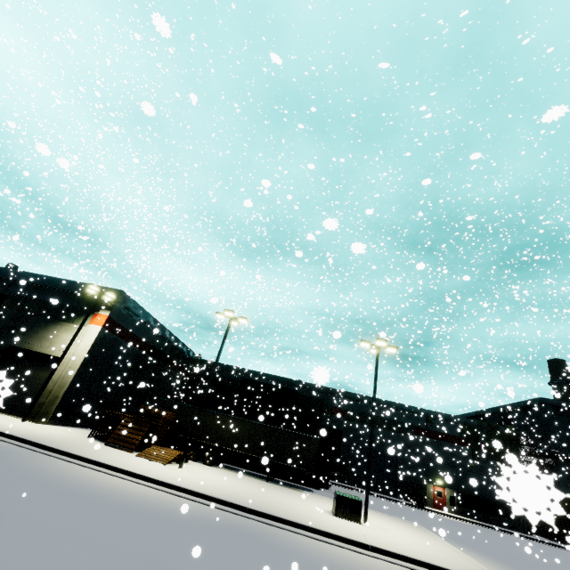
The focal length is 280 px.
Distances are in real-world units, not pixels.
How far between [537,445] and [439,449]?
48.5ft

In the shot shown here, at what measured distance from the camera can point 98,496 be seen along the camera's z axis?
952cm

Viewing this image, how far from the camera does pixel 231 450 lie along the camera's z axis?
21.8 meters

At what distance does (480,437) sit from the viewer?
36.9 m

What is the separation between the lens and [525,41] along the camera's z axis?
22.7ft

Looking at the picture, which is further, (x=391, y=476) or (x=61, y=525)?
(x=391, y=476)

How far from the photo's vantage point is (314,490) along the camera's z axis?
25.0m

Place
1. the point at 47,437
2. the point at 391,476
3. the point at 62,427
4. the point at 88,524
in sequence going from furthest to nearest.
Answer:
the point at 391,476 → the point at 62,427 → the point at 47,437 → the point at 88,524

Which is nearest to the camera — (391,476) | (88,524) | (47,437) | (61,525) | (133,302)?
(61,525)

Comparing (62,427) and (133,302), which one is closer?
(62,427)

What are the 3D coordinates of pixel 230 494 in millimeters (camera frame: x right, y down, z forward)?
(-2578, 9872, 13414)

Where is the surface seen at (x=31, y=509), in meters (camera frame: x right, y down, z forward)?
(-6.50, 5.77, 7.31)

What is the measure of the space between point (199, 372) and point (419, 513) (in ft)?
104

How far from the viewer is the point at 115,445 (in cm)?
1878

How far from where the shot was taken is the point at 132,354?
28.1 meters

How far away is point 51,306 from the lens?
2506 cm

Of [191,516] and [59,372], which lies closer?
[191,516]

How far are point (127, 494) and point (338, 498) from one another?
34.2 ft

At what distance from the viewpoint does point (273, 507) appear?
43.5 feet

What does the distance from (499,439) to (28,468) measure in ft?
154

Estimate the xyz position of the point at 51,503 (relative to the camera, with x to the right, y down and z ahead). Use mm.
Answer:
(-6546, 6123, 7980)

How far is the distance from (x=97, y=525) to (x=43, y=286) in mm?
26167

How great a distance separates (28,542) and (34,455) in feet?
29.7
